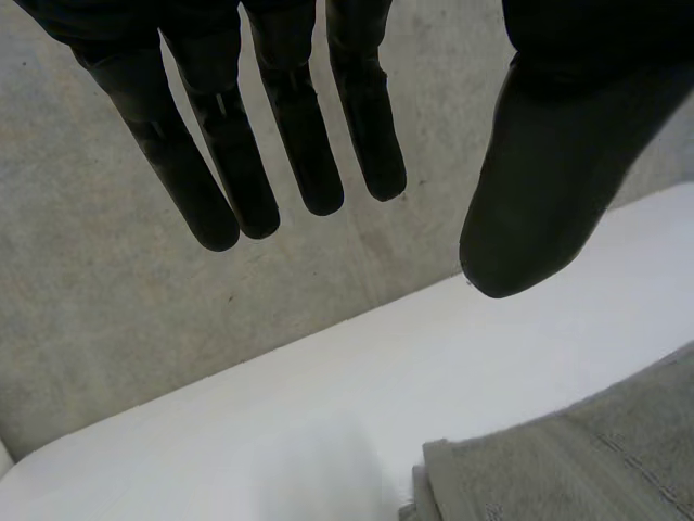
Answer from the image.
Input: Looking at this photo, is the spot at pixel (286, 365) or the spot at pixel (356, 392) farther from where the picture was taken? Answer in a sentence.
Output: The more distant is the spot at pixel (286, 365).
Input: depth from camera for the spot at pixel (249, 318)
Answer in centimetres. No need to be exact. Answer in a sentence.
Output: It's 65 cm away.
Input: Which of these is closer to the viewer: the spot at pixel (414, 284) or the spot at pixel (121, 267)? Answer in a sentence.
Output: The spot at pixel (121, 267) is nearer the lens.
Input: What's the straight distance from the spot at pixel (356, 392) over to the spot at pixel (51, 415)? Answer in centimetres. No need to be exact. Tell me briefly.
Output: Estimated: 45 cm.
Input: Estimate the real-world distance between the spot at pixel (121, 267) and the spot at pixel (414, 284). Answer in centimetres. No need to be exact. Tell me briefly.
Output: Around 45 cm.
